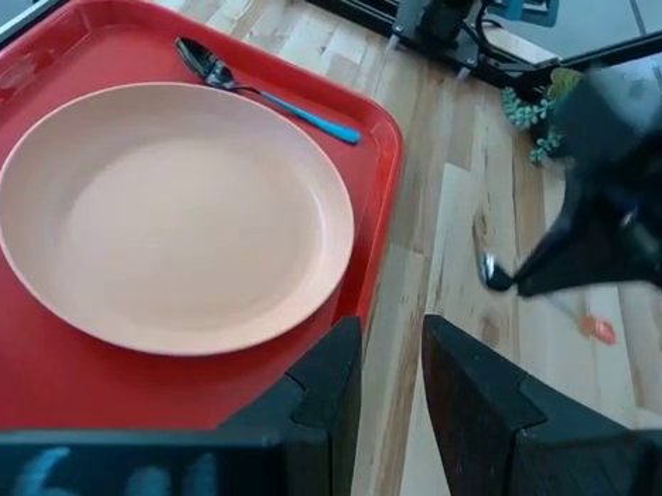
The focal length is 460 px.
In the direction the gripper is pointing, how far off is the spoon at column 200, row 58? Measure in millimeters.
Approx. 399 mm.
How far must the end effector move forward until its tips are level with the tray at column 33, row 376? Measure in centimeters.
Around 14.3 cm forward.
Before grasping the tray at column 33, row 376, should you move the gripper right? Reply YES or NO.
NO
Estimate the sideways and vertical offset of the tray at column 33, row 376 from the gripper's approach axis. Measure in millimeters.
Move the gripper 211 mm left and 110 mm down.
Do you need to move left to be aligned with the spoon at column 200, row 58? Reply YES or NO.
YES
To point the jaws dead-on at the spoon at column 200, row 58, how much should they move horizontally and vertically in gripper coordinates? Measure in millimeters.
Shift 167 mm left and 88 mm up.
